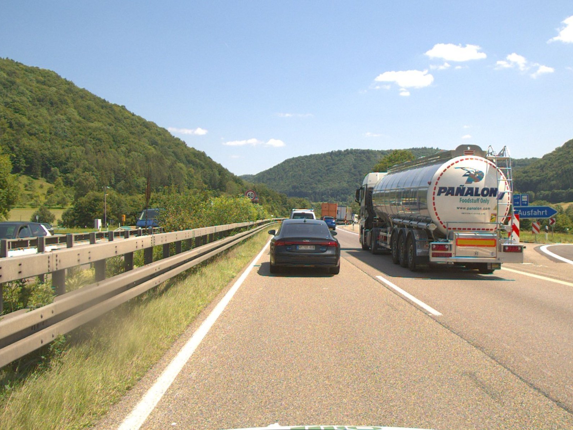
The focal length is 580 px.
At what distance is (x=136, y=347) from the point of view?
241 inches

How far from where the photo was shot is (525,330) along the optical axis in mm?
7743

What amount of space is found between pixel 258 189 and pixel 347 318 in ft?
101

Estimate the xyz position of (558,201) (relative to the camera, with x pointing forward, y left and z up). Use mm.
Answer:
(46115, -21982, 1023)

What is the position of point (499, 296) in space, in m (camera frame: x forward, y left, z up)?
(11.13, -4.14, -1.51)

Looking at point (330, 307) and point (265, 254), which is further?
point (265, 254)

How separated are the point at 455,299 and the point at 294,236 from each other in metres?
4.94

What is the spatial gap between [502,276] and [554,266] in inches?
173

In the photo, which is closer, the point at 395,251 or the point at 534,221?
the point at 395,251

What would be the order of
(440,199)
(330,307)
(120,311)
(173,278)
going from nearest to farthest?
1. (120,311)
2. (330,307)
3. (173,278)
4. (440,199)

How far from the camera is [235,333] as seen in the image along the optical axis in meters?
7.55

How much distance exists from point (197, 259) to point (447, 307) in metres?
5.39

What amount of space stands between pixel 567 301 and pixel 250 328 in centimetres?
627

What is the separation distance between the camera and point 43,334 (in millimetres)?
4748

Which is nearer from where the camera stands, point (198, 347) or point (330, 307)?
point (198, 347)

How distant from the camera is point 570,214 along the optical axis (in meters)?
46.0

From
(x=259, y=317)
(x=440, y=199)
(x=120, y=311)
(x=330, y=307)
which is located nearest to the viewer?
(x=120, y=311)

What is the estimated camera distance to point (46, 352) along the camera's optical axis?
16.3ft

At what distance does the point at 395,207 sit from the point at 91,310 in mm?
16287

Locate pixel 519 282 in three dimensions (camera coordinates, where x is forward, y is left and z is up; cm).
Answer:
(1355, -552, -154)

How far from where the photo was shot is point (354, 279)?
45.6 feet

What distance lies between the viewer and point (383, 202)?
918 inches

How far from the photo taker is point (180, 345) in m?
6.68
